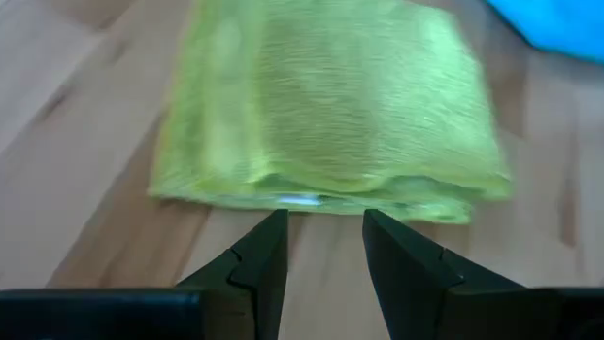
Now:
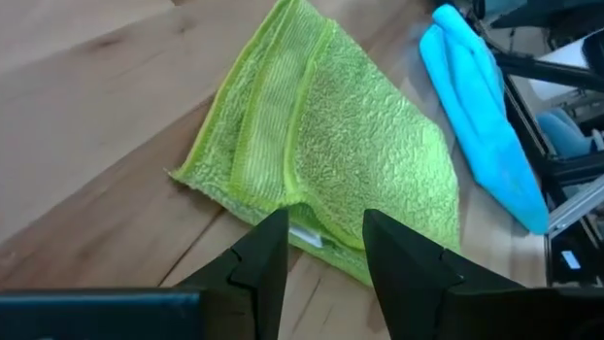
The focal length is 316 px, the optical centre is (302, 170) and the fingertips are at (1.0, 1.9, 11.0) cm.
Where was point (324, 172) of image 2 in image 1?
[301, 128]
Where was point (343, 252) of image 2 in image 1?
[350, 200]
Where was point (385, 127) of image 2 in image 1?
[371, 44]
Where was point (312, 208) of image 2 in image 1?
[288, 174]
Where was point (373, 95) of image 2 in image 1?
[343, 16]
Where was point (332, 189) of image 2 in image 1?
[315, 142]
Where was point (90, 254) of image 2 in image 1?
[109, 279]
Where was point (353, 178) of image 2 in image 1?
[342, 118]
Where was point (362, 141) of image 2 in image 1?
[344, 73]
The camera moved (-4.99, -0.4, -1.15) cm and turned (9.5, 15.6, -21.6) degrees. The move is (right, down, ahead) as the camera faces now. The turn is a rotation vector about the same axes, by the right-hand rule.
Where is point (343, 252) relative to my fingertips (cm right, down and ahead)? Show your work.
Match in image 1: (350, 200)
Lens distortion: small
Without the rotation = (350, 200) rotated by (-9.5, -15.6, 21.6) degrees = (240, 253)
Disparity in x = 240 - 343 = -103 px
Pixels from centre = 240 - 302 = -62 px
Depth = (focal length × move right - pixels from centre × move ahead) / disparity = (316 × (-4.99) - (-62) × (-1.15)) / (-103) = (-1576.84 - 71.3) / (-103) = -1648.14 / (-103) = 16.0 cm
Right of the camera = (x - centre x) × depth / focal length = (343 - 302) × 16.0 / 316 = 2.1 cm
Down from the camera = (y - centre y) × depth / focal length = (252 - 170) × 16.0 / 316 = 4.2 cm
From the fingertips = (right, down, depth) - fingertips = (2.1, 4.2, 16.0) - (1.0, 1.9, 11.0) = (1.1, 2.3, 5.0) cm
Is that point where the fingertips would close? no
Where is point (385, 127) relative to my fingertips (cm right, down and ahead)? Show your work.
Match in image 1: (371, 44)
Lens distortion: small
Without the rotation = (371, 44) rotated by (-9.5, -15.6, 21.6) degrees = (313, 120)
Disparity in x = 313 - 385 = -72 px
Pixels from centre = 313 - 302 = 11 px
Depth = (focal length × move right - pixels from centre × move ahead) / disparity = (316 × (-4.99) - 11 × (-1.15)) / (-72) = (-1576.84 - (-12.65)) / (-72) = -1564.19 / (-72) = 21.7 cm
Right of the camera = (x - centre x) × depth / focal length = (385 - 302) × 21.7 / 316 = 5.7 cm
Down from the camera = (y - centre y) × depth / focal length = (127 - 170) × 21.7 / 316 = -3.0 cm
From the fingertips = (right, down, depth) - fingertips = (5.7, -3.0, 21.7) - (1.0, 1.9, 11.0) = (4.7, -4.9, 10.7) cm
Is that point where the fingertips would close? no
